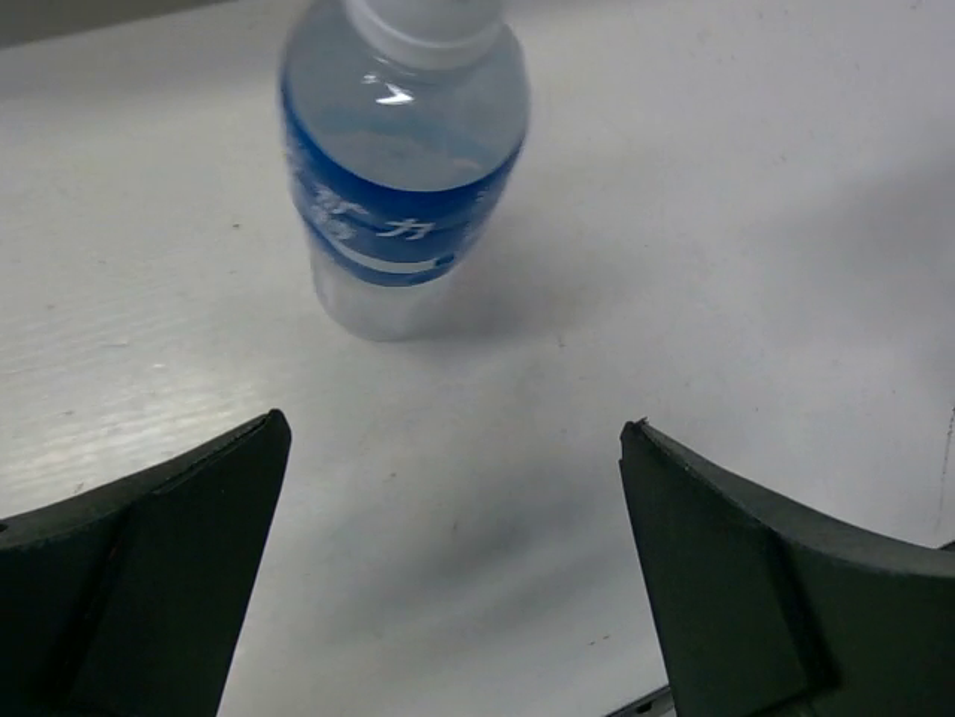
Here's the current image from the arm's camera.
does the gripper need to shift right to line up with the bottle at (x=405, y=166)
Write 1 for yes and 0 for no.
0
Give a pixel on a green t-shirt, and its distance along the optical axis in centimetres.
The camera can't see the green t-shirt from here.
